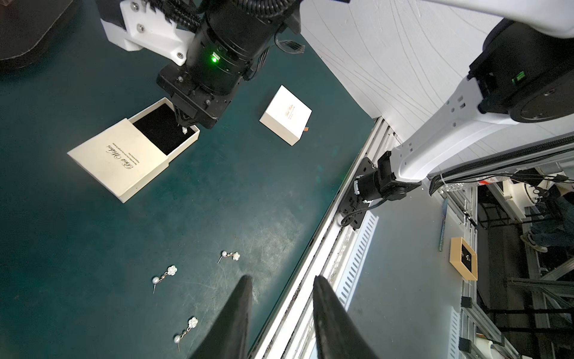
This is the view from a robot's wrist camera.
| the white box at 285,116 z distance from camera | 431 millimeters |
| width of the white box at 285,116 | 89 millimeters |
